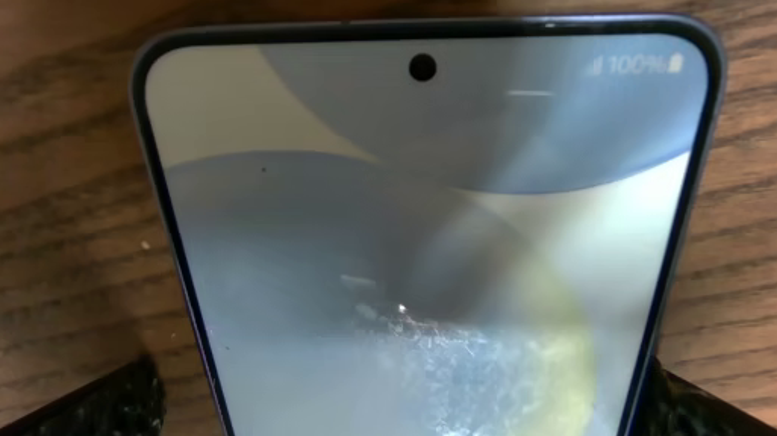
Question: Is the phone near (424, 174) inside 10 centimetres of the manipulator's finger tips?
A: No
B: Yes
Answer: B

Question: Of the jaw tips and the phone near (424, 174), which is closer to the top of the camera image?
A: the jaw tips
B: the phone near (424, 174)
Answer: B

